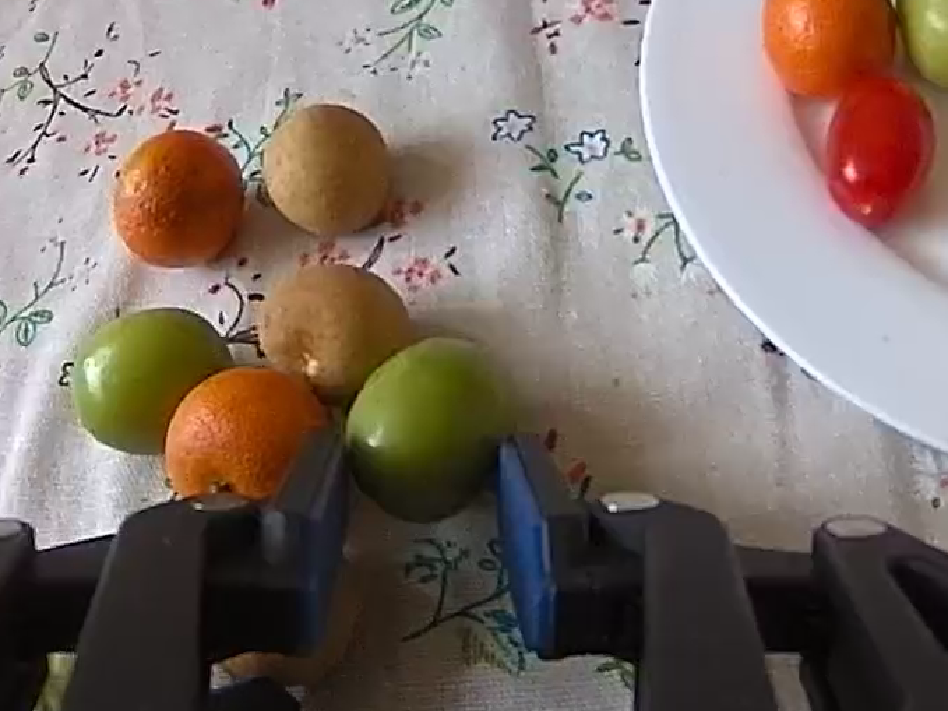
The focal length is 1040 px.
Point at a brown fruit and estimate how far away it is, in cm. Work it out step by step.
Position in the image: (326, 171)
Endpoints: (326, 104), (326, 236)
Size in pixels = 236 - 104 = 132 px
Real size ~ 2.8 cm
Distance from the camera = focal length * real size / size in pixels = 1040 * 2.8 / 132 = 22.1 cm
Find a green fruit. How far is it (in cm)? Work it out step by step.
Position in the image: (426, 422)
Endpoints: (386, 510), (469, 343)
Size in pixels = sqrt((469 - 386)**2 + (510 - 343)**2) = 186 px
Real size ~ 2.7 cm
Distance from the camera = focal length * real size / size in pixels = 1040 * 2.7 / 186 = 15.1 cm
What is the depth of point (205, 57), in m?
0.288
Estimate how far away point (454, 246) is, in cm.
21.6
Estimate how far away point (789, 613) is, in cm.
8.6
